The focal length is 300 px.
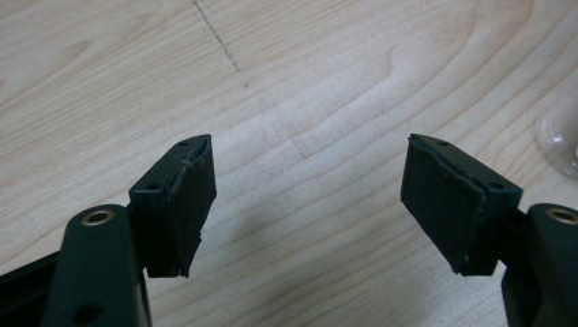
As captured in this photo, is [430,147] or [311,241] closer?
[430,147]

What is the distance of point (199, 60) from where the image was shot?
151mm

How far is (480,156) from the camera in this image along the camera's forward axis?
0.122 metres

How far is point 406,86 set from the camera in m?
0.137

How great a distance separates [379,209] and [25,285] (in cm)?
10.6

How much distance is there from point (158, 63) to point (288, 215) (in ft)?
0.344

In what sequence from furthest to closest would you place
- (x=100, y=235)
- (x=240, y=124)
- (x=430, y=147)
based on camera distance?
(x=240, y=124) → (x=430, y=147) → (x=100, y=235)

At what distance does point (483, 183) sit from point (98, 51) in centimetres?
18.5

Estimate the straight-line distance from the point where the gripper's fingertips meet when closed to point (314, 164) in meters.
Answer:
0.019

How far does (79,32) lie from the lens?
16.6 centimetres

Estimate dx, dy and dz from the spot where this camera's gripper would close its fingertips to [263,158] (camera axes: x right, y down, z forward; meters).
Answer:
(-0.016, 0.002, 0.020)

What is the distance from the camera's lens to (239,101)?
14.0 centimetres

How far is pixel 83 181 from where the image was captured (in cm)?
13.0

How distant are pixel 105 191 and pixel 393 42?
15.1cm

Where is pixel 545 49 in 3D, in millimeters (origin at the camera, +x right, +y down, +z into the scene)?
(121, -54, 139)

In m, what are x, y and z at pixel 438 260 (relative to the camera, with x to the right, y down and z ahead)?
(0.055, 0.036, 0.108)

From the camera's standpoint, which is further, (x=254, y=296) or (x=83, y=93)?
(x=83, y=93)

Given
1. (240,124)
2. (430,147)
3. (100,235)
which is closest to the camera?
(100,235)

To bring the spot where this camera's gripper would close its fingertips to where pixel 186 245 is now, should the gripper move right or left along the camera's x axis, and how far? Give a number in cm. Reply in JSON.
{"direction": "left", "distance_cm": 3.1}

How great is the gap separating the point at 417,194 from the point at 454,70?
0.082 meters

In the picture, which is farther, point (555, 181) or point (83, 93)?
point (83, 93)

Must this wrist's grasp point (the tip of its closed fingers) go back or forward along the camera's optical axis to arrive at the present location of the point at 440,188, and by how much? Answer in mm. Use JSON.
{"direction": "back", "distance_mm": 28}

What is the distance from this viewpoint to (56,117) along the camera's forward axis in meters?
0.144

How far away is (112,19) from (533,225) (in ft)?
0.686

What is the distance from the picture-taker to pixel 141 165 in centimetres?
13.1

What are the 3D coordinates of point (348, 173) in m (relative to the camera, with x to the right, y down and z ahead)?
(0.024, 0.004, 0.123)

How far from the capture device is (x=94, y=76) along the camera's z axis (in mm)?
152
